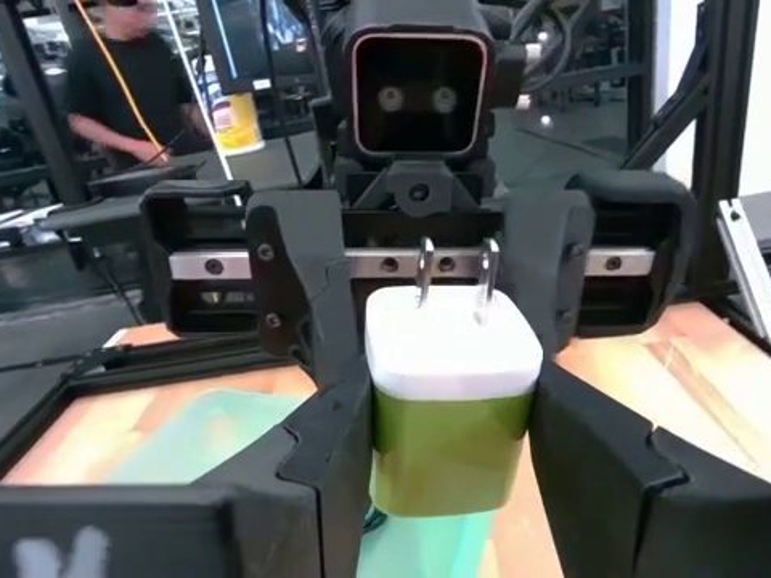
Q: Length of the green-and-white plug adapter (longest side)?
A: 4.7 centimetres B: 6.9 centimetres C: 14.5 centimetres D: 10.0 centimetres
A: A
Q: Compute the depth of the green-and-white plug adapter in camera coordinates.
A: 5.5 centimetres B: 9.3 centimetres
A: B
